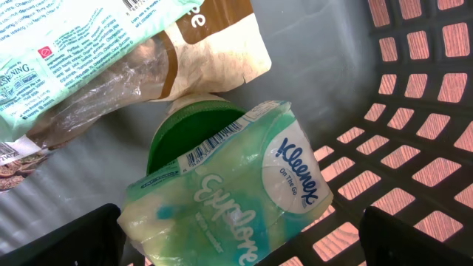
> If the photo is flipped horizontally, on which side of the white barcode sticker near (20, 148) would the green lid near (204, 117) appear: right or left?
left
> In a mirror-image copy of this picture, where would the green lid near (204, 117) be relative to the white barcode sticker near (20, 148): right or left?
left
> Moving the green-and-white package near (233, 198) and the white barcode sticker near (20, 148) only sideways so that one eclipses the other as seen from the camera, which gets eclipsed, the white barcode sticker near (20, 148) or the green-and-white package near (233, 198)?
the white barcode sticker
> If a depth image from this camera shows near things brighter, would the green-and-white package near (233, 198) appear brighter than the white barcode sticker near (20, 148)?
yes
